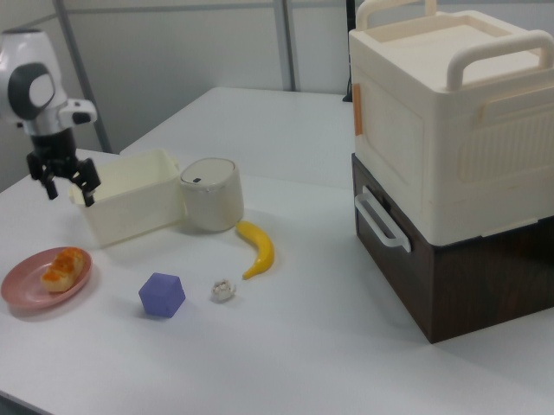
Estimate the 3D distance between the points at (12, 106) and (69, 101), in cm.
17.2
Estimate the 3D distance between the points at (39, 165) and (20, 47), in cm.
27.8
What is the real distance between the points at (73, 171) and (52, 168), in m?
0.043
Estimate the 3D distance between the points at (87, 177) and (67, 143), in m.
0.073
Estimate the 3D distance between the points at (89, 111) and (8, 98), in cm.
17.6
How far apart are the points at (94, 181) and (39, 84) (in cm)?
23.6
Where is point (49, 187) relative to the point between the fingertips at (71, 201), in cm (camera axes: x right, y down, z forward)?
-4.3, -2.9, -0.5
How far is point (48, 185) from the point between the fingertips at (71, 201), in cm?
5.5
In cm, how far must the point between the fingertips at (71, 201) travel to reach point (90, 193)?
6.2
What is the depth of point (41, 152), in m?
0.993
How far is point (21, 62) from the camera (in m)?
0.856
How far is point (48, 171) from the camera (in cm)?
104.7
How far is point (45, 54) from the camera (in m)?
0.911
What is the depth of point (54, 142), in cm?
98.4
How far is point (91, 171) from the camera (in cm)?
103.1
